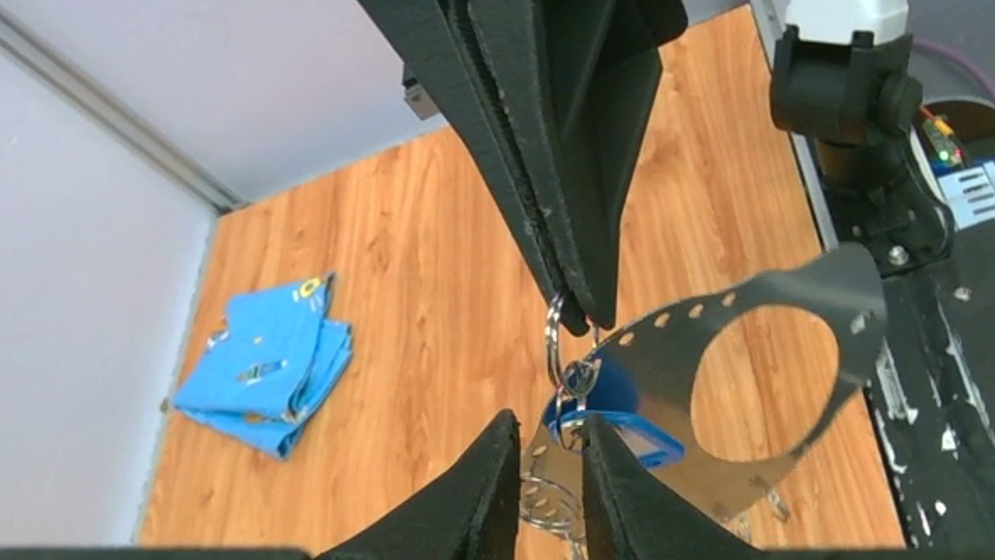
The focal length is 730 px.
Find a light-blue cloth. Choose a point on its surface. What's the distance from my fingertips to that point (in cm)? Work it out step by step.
Where the fingertips would meet: at (545, 420), depth: about 14.9 cm
Light-blue cloth: at (270, 365), depth: about 74.8 cm
Forward = object depth - fingertip depth = 74.8 - 14.9 = 59.9 cm
Right of the fingertips: about -28.6 cm
Down from the fingertips: about 1.8 cm
Straight-line distance = sqrt(forward^2 + right^2 + down^2) = sqrt(59.9^2 + (-28.6)^2 + 1.8^2) = 66.4 cm
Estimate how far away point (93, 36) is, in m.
0.790
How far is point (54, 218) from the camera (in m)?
0.776
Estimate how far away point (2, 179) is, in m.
0.735
